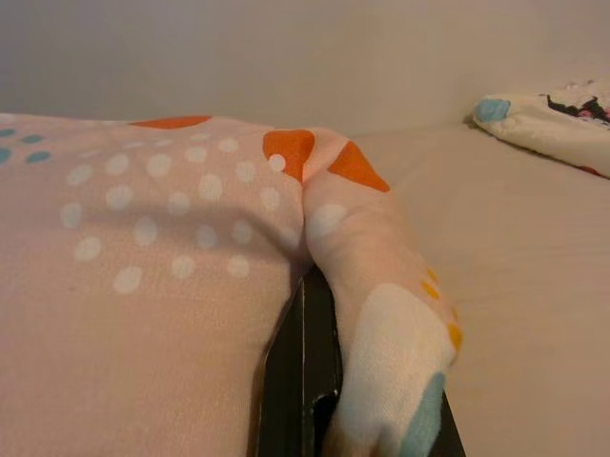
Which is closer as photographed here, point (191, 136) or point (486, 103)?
point (191, 136)

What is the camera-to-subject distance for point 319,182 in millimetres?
106

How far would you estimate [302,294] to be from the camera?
0.079 meters

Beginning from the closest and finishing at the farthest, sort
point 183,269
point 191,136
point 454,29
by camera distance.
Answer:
point 183,269
point 191,136
point 454,29

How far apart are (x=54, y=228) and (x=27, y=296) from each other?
0.016 m

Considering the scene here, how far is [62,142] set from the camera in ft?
0.352

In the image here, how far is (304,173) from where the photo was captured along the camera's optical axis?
0.367 ft

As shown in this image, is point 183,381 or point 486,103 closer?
point 183,381

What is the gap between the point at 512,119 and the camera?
974 millimetres

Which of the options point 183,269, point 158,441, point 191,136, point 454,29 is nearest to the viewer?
point 158,441

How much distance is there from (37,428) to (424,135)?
1017mm

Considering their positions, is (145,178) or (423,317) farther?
(145,178)

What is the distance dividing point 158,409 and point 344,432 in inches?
1.33

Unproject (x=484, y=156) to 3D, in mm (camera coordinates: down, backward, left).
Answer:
(-159, -901, -416)

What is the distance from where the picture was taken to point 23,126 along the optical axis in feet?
0.381

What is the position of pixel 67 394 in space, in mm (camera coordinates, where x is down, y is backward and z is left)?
(31, -69, 43)

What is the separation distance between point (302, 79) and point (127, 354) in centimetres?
88.1

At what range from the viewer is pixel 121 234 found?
8.8 centimetres

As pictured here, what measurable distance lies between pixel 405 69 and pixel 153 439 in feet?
3.266

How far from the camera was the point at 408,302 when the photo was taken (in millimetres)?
69

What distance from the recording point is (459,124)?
41.92 inches

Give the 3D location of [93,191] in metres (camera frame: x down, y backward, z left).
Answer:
(-0.008, -0.092, 0.051)
